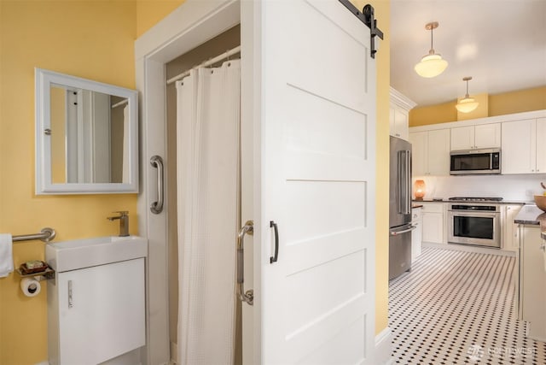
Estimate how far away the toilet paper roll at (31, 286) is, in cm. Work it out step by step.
Endpoints: (20, 287), (41, 287)
Real size ~ 10.8 cm
Apparent size = 41 - 20 = 21 px
Focal length ~ 300 px
Distance from the camera = focal length * real size / apparent size = 300 * 10.8 / 21 = 154.3 cm
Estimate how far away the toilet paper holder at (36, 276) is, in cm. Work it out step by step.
Endpoints: (19, 276), (54, 273)
Real size ~ 18.4 cm
Apparent size = sqrt((54 - 19)**2 + (276 - 273)**2) = 35 px
Distance from the camera = focal length * real size / apparent size = 300 * 18.4 / 35 = 157.7 cm
